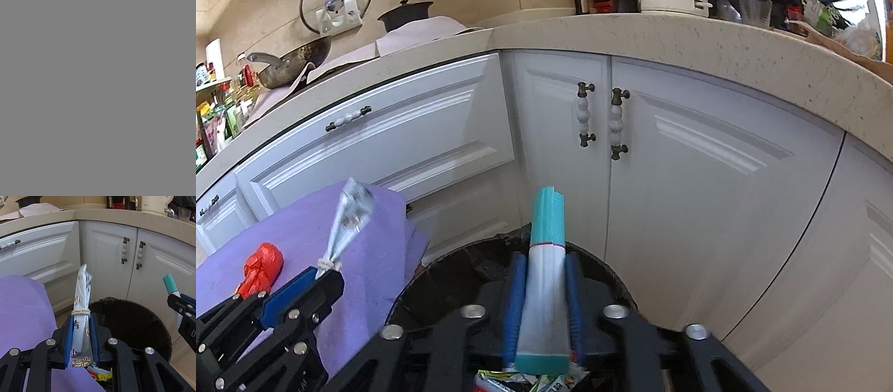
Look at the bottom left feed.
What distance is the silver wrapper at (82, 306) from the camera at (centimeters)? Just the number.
12.2
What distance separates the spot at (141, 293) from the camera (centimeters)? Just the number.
52.5
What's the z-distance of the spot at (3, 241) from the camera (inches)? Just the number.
14.2
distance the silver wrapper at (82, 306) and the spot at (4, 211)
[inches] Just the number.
44.7
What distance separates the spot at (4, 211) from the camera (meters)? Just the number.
0.597
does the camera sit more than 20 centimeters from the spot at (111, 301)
yes
